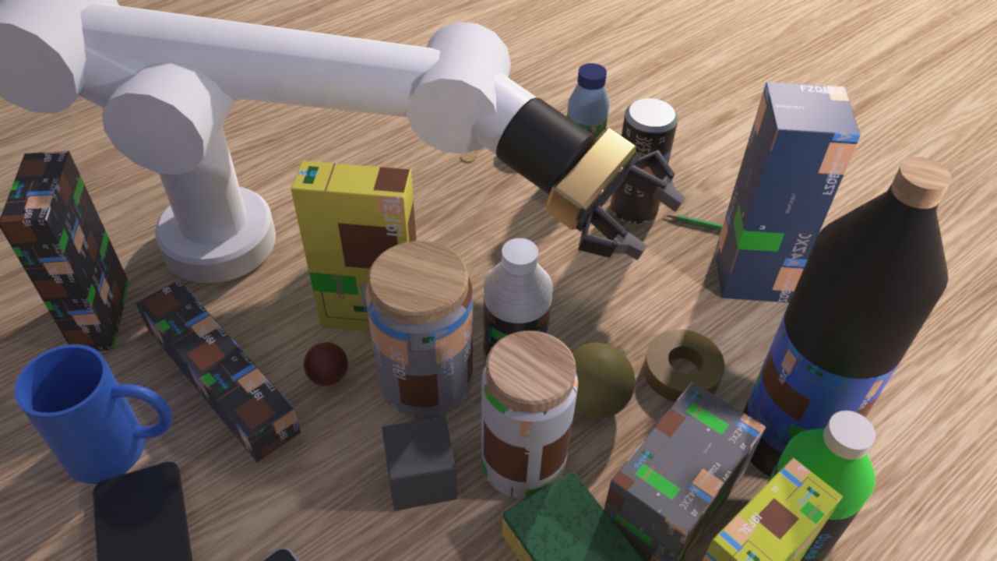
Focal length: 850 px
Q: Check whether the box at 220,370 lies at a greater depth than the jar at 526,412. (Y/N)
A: Y
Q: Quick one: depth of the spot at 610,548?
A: 647 mm
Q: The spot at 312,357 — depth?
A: 760 mm
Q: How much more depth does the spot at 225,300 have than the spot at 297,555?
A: 174 mm
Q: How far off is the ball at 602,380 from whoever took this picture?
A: 721 mm
